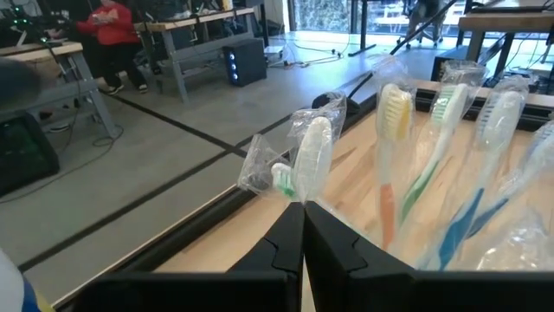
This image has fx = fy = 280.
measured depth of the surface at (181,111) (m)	3.10
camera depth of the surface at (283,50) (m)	4.36
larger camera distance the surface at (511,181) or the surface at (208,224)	surface at (208,224)
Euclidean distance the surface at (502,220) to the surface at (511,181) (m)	0.17
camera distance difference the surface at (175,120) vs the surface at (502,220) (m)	2.59
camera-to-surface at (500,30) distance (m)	1.34
